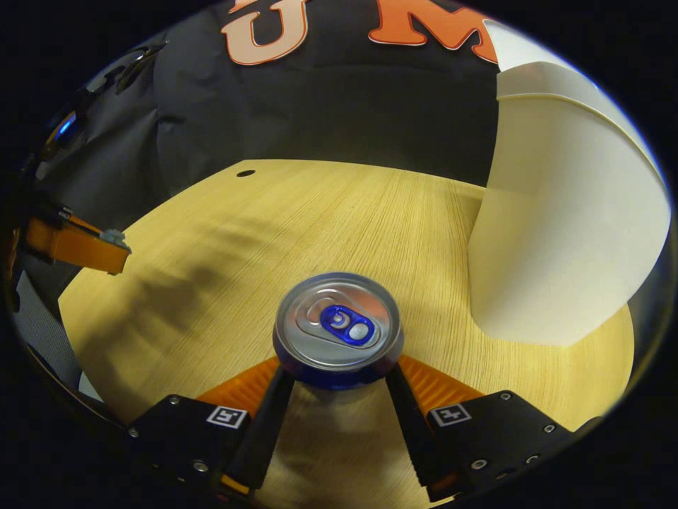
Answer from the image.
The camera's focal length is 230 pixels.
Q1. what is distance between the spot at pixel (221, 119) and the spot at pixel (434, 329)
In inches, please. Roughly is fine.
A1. about 31 in

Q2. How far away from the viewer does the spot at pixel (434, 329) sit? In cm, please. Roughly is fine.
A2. about 19 cm

